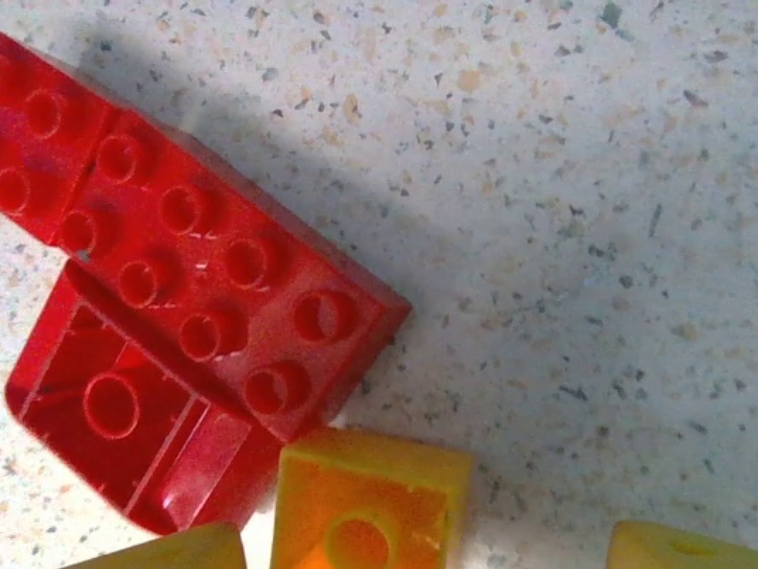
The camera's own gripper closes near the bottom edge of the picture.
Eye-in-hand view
To be level with the red bricks at 174,283, the gripper must still advance 2.9 centimeters.
Lining the jaws up with the red bricks at 174,283 requires a translation of 4.7 centimeters to the left and 3.7 centimeters up.
